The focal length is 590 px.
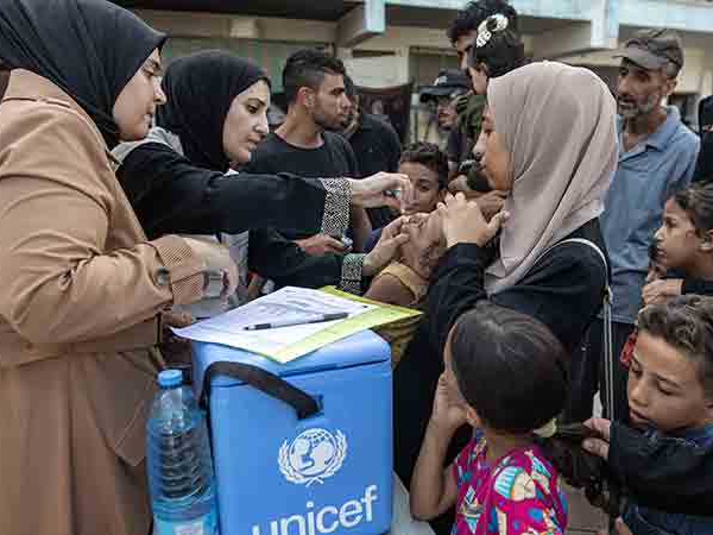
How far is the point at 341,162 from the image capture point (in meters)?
2.84

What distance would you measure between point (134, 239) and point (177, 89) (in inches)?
27.5

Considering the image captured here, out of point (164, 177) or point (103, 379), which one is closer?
point (103, 379)

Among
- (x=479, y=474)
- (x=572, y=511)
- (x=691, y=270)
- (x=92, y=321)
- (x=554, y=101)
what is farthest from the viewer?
(x=572, y=511)

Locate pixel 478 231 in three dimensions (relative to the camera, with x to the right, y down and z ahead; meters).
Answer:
(0.28, -0.08, 1.34)

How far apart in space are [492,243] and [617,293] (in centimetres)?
106

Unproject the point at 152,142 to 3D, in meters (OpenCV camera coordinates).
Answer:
(-0.47, -0.29, 1.40)

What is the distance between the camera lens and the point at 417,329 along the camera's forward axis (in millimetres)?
1409

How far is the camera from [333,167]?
8.97 feet

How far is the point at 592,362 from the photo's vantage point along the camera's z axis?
242 cm

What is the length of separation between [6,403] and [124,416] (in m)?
0.19

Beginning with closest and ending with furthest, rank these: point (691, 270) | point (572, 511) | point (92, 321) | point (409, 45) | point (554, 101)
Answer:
point (92, 321), point (554, 101), point (691, 270), point (572, 511), point (409, 45)

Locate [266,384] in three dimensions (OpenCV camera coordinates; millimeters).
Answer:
(-134, 176, 899)

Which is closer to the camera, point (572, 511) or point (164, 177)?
point (164, 177)

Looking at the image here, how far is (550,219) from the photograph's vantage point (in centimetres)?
132

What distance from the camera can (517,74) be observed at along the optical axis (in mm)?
1374

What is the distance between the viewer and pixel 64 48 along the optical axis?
1.14 m

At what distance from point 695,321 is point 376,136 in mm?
2828

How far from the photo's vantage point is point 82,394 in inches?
43.0

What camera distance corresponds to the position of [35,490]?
1.09 m

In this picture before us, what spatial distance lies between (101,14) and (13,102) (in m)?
0.27

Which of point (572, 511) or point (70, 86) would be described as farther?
point (572, 511)

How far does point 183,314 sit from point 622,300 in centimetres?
171
